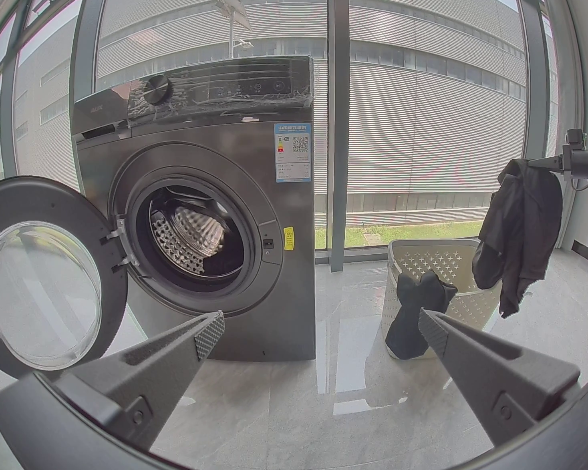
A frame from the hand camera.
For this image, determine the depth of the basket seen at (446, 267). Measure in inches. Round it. 26 in
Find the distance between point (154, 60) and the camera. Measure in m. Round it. 0.75 m
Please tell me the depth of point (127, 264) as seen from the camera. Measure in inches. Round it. 19 in
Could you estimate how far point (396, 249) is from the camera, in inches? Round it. 26 in
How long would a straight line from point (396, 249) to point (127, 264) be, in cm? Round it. 82 cm
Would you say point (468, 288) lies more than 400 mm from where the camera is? yes
